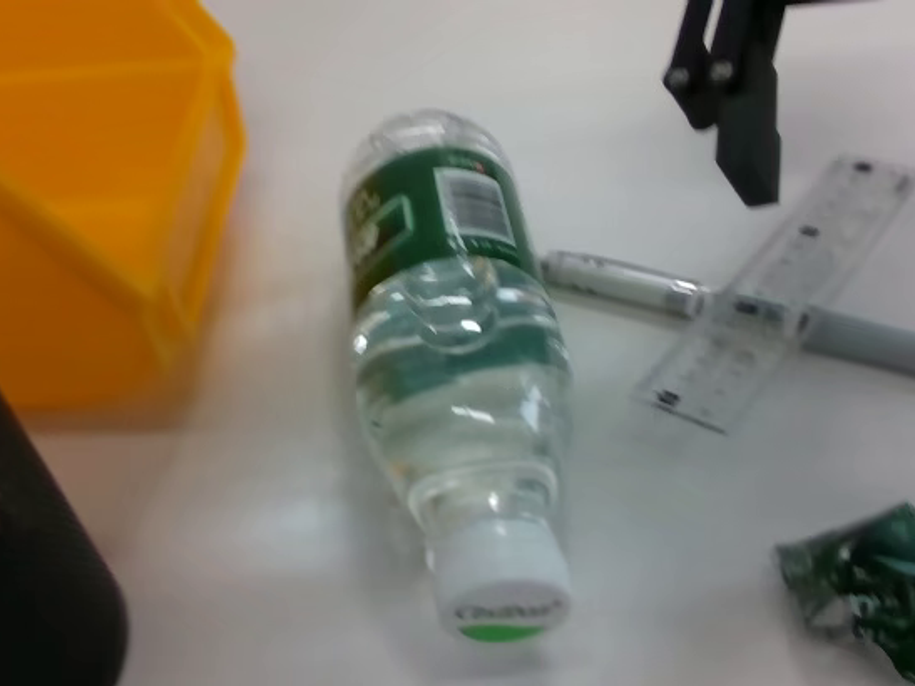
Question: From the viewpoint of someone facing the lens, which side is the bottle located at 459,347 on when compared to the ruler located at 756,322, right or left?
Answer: right

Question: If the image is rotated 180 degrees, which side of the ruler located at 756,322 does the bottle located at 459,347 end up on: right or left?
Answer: right

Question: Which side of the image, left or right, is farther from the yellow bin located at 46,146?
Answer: right

